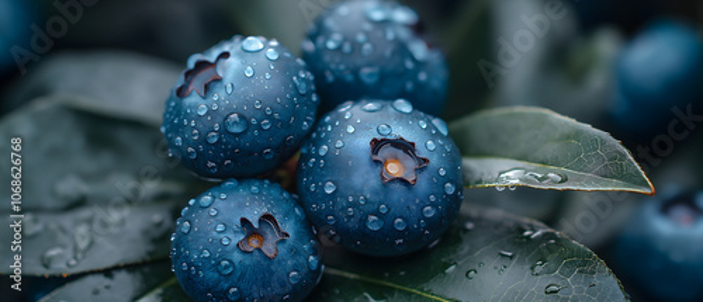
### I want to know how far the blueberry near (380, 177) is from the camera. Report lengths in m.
0.075 meters.

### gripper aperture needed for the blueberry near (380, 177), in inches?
0.6 inches.

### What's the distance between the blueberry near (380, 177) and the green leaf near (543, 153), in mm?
17 millimeters.

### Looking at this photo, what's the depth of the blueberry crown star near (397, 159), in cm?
7.6 centimeters.

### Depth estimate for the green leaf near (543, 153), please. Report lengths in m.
0.081 meters.

